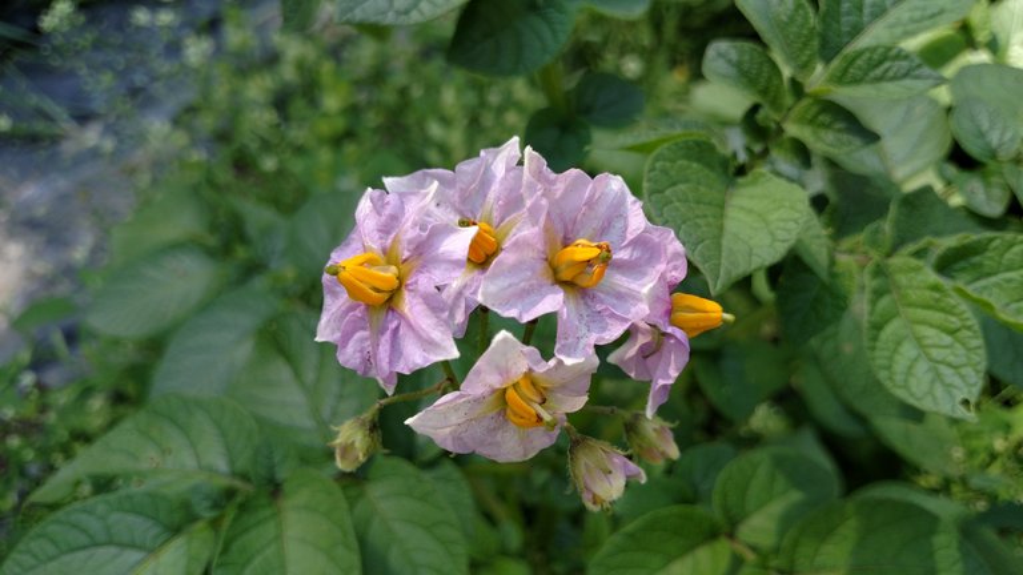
the unopened flower bud at x=600, y=471 width (real): 1.1 centimeters
the pale purple flower at x=562, y=252 depth from viewpoint: 23.6 centimeters
the pale purple flower at x=562, y=252 grip opening: 3.2 centimeters
lens-to-green leaf at x=165, y=446 distance: 27.4 centimeters
true distance the unopened flower bud at x=600, y=471 to the green leaf at x=165, y=446: 9.3 centimeters
